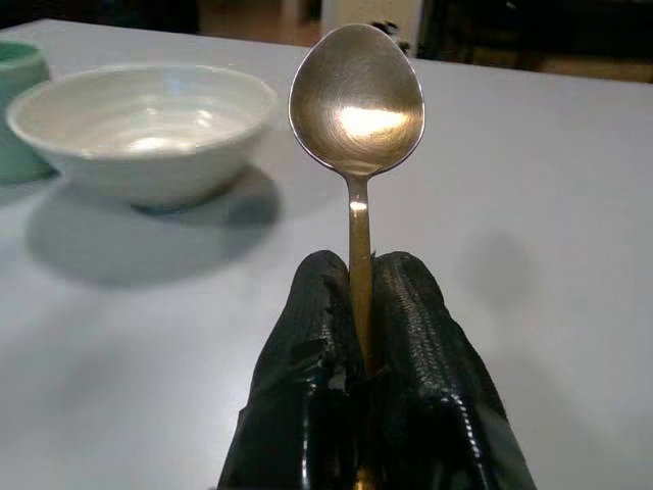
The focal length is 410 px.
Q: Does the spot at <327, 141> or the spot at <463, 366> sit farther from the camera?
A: the spot at <327, 141>
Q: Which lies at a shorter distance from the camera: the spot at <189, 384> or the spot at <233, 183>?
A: the spot at <189, 384>
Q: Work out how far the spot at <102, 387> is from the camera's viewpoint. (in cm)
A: 17.6cm
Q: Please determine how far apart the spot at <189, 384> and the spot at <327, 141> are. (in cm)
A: 12.1cm
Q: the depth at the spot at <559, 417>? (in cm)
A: 17.1cm
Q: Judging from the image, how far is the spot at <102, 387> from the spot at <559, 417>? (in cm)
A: 19.4cm
